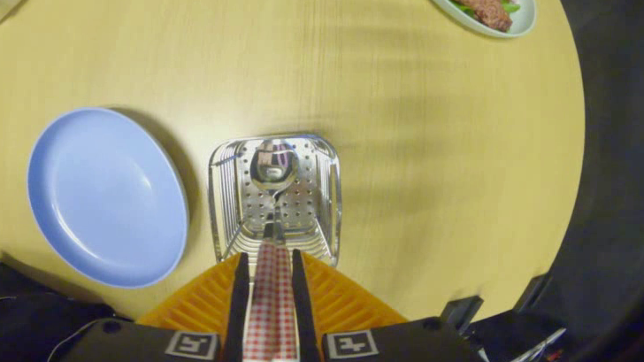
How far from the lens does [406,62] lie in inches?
10.64

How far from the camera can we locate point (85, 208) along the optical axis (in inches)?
9.62

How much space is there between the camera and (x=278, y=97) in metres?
0.258

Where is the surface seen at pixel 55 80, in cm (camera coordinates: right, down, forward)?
(-31.2, -12.6, 21.1)

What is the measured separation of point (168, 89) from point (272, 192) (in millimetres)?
154

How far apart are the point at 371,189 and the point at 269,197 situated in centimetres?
10.0

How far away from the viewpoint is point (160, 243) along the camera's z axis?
256mm

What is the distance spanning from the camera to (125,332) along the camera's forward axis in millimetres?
58

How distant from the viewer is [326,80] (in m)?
0.262

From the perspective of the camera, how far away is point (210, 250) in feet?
0.906

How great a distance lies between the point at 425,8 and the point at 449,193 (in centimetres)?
24.0

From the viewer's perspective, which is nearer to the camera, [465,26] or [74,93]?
[74,93]

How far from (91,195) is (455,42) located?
457 millimetres

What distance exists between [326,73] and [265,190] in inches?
5.52

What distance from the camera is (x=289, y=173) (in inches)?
9.96

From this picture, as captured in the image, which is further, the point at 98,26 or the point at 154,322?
the point at 98,26

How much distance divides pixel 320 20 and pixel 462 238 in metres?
0.318

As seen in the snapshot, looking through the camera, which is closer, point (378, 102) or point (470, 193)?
point (378, 102)

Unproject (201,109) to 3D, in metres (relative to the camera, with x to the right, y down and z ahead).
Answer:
(-0.114, -0.077, 0.249)

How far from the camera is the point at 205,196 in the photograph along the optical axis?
0.866 feet

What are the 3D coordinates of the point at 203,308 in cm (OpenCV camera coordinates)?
(-4.0, 5.5, 9.0)
